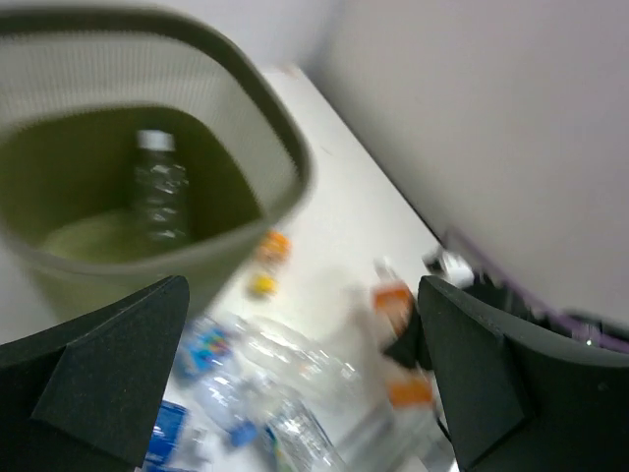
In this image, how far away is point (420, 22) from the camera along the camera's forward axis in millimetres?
733

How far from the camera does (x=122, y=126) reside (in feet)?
1.406

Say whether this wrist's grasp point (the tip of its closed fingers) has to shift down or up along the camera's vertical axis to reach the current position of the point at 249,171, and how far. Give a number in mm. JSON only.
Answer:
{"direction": "up", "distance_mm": 92}

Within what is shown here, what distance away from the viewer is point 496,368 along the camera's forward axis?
0.083m

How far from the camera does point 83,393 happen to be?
84mm

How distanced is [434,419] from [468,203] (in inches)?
17.03

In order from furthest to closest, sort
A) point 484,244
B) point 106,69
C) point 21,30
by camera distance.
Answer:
point 484,244 > point 106,69 > point 21,30

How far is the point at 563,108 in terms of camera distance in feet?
1.967

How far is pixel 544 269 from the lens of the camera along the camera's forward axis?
2.353ft

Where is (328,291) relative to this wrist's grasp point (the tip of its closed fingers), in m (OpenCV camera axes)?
(0.027, 0.069, 0.476)

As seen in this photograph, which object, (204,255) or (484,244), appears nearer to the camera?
(204,255)

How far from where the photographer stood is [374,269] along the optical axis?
0.686 m

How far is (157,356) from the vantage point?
0.399ft

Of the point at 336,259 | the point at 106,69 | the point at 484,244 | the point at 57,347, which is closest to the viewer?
the point at 57,347

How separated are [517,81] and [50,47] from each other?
0.656 metres

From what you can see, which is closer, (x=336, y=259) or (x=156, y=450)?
(x=156, y=450)

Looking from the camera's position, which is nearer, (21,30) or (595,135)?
(21,30)

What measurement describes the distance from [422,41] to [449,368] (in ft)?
2.550

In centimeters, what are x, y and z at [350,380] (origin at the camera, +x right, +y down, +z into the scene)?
(5.1, 20.8, 56.0)

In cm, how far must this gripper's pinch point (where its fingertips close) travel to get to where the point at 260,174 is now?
27.9

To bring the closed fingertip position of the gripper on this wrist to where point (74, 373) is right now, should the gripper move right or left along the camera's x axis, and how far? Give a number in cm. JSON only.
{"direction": "left", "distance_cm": 4.6}

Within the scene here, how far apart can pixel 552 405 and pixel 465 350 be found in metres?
0.038

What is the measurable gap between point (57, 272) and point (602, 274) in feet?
2.534

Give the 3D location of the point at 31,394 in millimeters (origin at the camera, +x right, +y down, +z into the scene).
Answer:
(-52, 29, 69)

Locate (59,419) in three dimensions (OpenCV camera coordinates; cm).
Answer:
(-5.2, 3.7, 7.6)

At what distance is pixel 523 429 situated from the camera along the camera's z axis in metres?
0.073

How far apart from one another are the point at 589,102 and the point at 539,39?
12.5 centimetres
